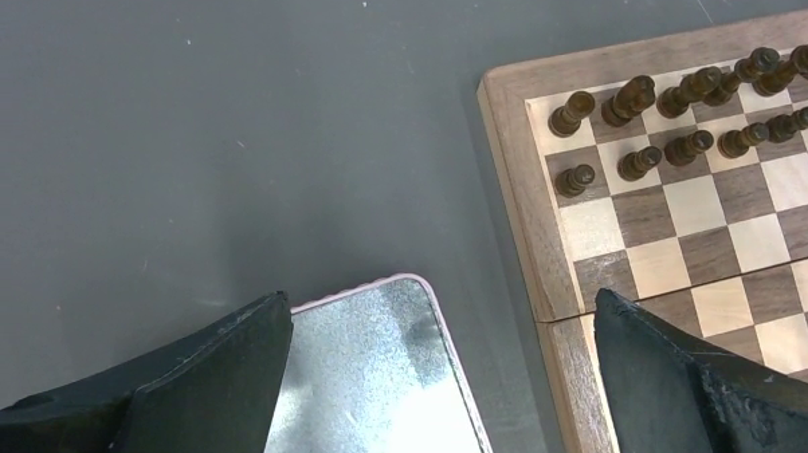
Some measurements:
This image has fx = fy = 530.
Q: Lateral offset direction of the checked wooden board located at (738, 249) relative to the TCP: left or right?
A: That's right.
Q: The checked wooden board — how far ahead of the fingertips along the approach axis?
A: Something like 10.1 cm.
